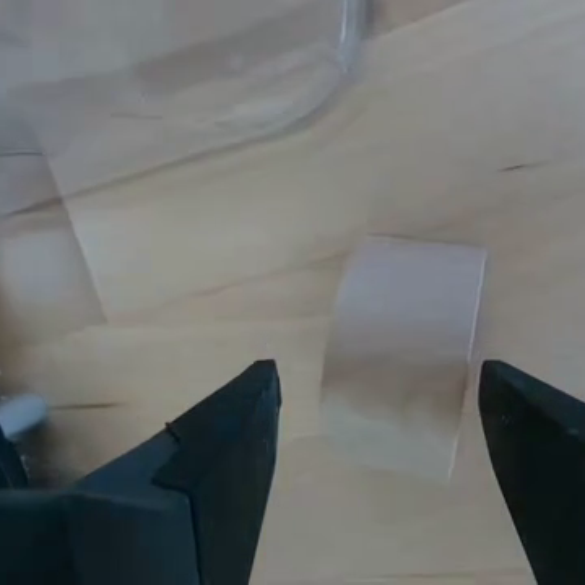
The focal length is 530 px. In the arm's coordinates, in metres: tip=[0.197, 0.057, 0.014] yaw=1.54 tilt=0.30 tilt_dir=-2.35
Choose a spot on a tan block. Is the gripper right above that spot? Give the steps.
Tan block: pixel (400, 358)
Spot straight below the gripper: (377, 375)
Error right in the picture ≈ 0.005 m
Error up in the picture ≈ 0.004 m
Picture right, in the arm's axes = (cos(yaw), sin(yaw)) = (cos(1.54), sin(1.54)) = (0.031, 1.000)
Picture up, in the arm's axes = (-sin(yaw), cos(yaw)) = (-1.000, 0.031)
Move = error right · picture right + error up · picture up = 0.005 · (0.031, 1.000) + 0.004 · (-1.000, 0.031) = (-0.004, 0.005) m
Target = tip + move = (0.197, 0.057) + (-0.004, 0.005) = (0.193, 0.062) m
Length of the move = √((-0.004)² + 0.005²) = 0.006 m
Lined up (within 0.02 m)? 0.006 < 0.02, so yes
